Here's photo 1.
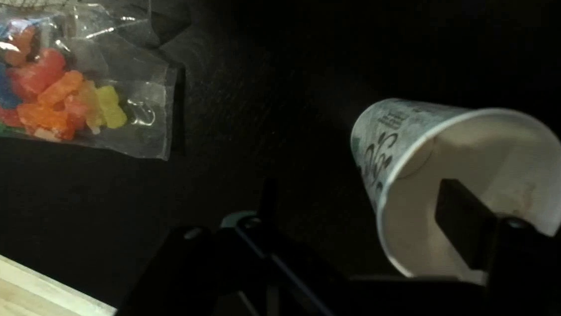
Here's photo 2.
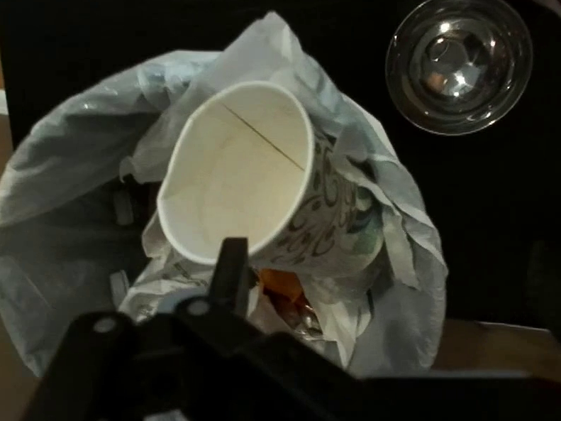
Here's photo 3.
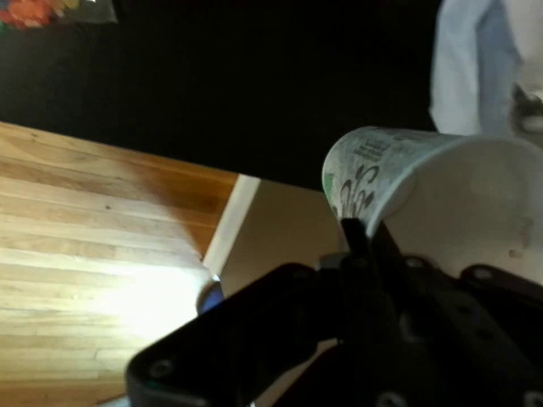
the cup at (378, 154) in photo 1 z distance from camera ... 18.5 centimetres
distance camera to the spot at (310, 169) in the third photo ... 60.4 centimetres
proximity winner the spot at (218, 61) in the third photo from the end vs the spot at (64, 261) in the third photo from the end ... the spot at (218, 61) in the third photo from the end
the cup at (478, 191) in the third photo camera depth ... 20.9 centimetres
